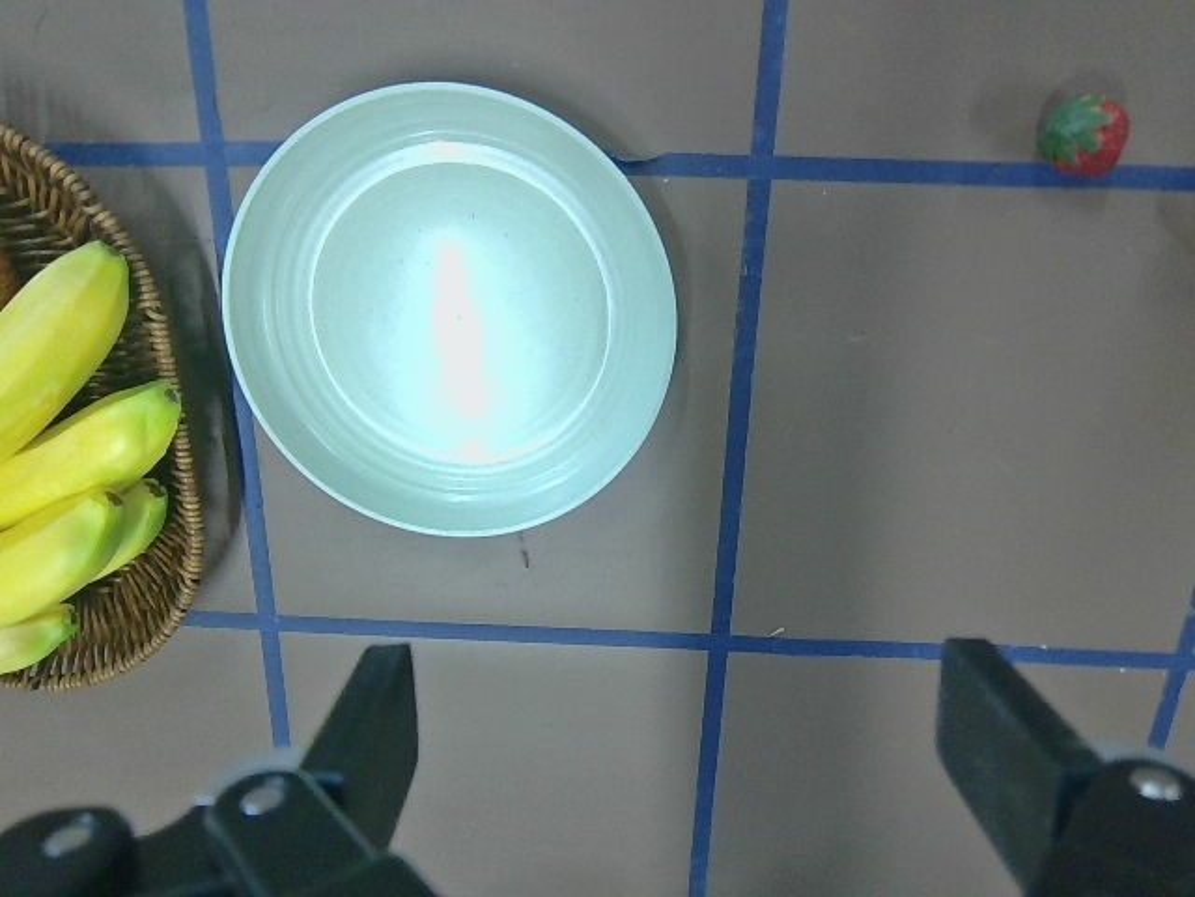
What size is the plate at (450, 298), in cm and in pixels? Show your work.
True size ~ 19.4 cm
Edges: (223, 309), (674, 309)
Size in the image = 674 - 223 = 451 px
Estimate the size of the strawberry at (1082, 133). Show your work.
True size ~ 3.1 cm
Edges: (1047, 116), (1119, 152)
Size in the image = sqrt((1119 - 1047)**2 + (152 - 116)**2) = 80 px
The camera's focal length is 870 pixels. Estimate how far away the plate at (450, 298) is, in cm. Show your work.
Distance from the camera = focal length * true size / size in the image = 870 * 19.4 / 451 = 37.4 cm
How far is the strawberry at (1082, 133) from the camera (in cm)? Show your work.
Distance from the camera = focal length * true size / size in the image = 870 * 3.1 / 80 = 33.7 cm
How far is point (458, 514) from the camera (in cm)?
41.0
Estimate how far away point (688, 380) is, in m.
0.407
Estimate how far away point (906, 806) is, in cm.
48.9
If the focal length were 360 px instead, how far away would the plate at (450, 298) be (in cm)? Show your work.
Distance from the camera = focal length * true size / size in the image = 360 * 19.4 / 451 = 15.5 cm
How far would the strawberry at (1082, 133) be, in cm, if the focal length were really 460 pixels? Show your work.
Distance from the camera = focal length * true size / size in the image = 460 * 3.1 / 80 = 17.8 cm
